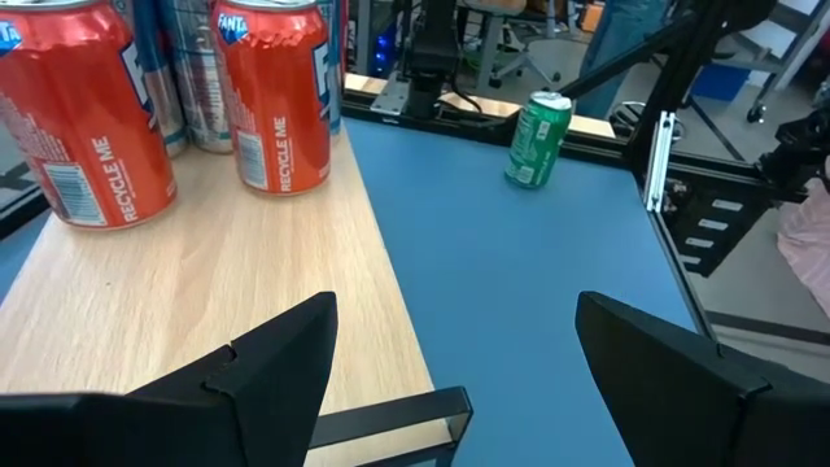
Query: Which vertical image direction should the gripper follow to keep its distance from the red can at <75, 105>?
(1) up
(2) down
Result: (2) down
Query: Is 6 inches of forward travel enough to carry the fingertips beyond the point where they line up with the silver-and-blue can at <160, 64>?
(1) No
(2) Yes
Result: (1) No
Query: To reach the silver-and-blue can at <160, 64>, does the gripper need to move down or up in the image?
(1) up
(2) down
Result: (1) up
